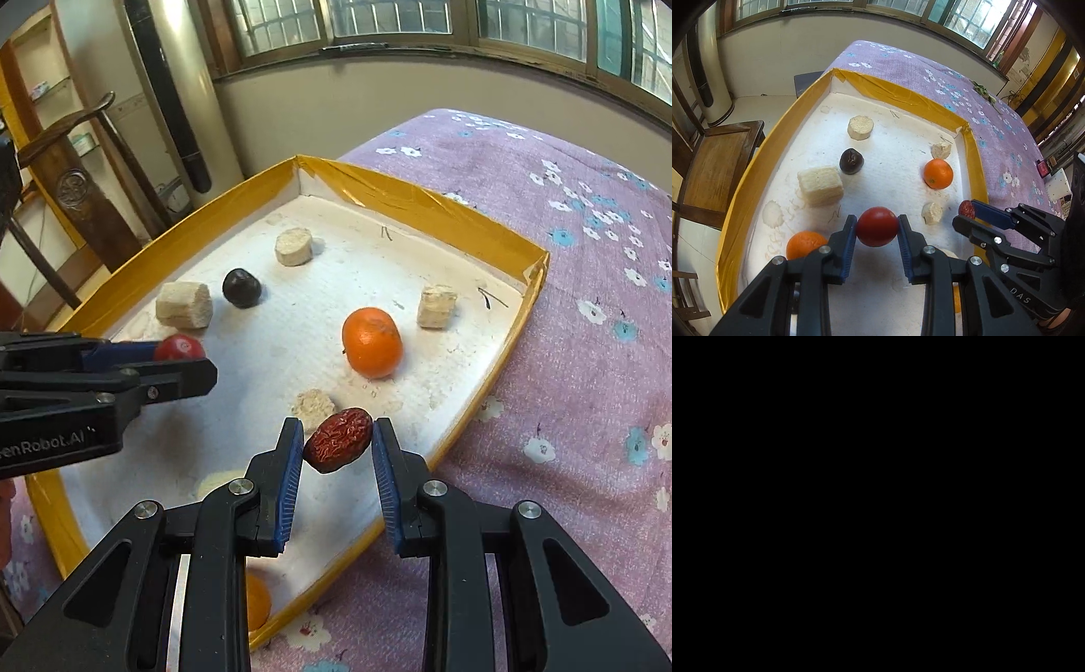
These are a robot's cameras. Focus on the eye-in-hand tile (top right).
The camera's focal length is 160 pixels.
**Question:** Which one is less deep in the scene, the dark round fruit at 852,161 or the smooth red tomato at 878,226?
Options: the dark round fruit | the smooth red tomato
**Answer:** the smooth red tomato

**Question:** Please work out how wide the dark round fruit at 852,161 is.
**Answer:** 2.3 centimeters

